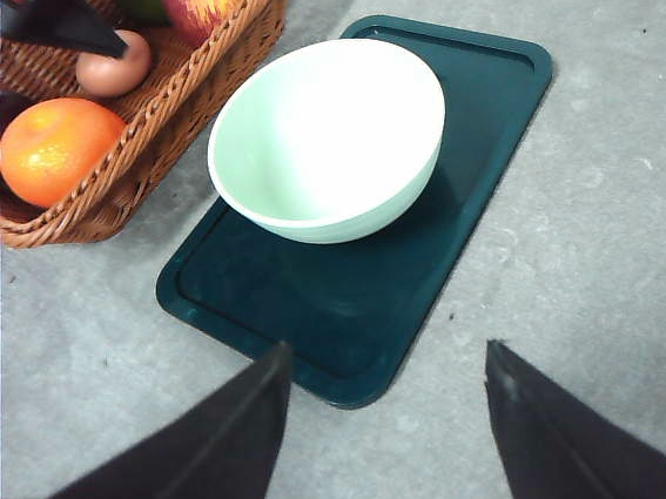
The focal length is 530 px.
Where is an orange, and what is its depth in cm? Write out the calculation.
Location: (53, 149)
Edges: (10, 190), (93, 101)
Apparent size = √((93 − 10)² + (190 − 101)²) = 122 px
Real size ≈ 7.5 cm
Distance from the camera = focal length × real size / apparent size = 530 × 7.5 / 122 = 32.6 cm
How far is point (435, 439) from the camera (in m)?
0.257
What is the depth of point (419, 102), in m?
0.306
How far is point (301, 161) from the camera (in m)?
0.333
